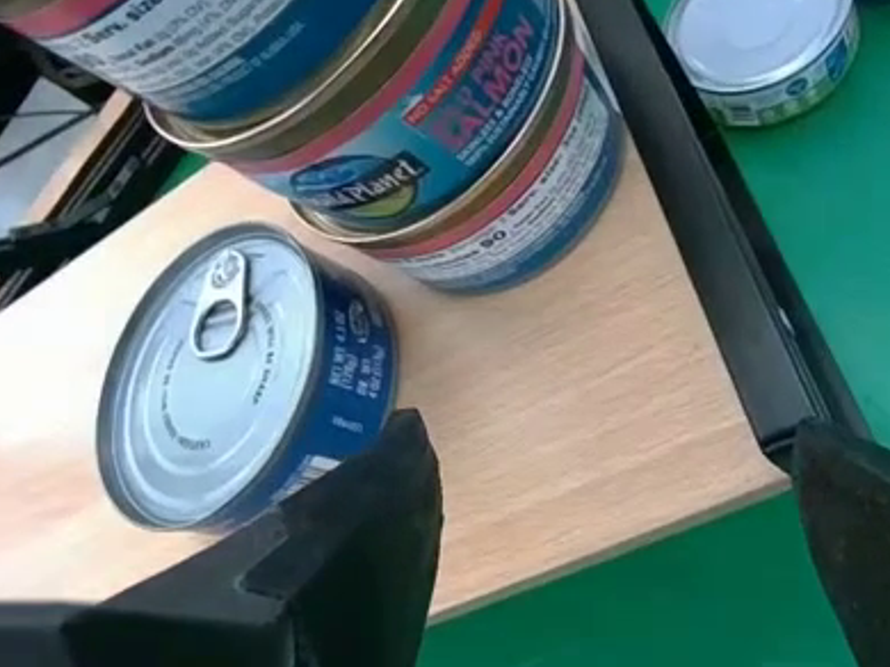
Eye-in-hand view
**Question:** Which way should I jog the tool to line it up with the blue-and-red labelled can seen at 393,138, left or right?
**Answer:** left

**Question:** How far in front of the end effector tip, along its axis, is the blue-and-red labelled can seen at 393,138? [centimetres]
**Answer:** 4.5

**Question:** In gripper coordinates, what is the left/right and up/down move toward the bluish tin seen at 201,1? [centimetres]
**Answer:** left: 6.1, up: 6.1

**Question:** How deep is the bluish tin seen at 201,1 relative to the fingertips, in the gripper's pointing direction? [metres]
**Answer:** 0.021

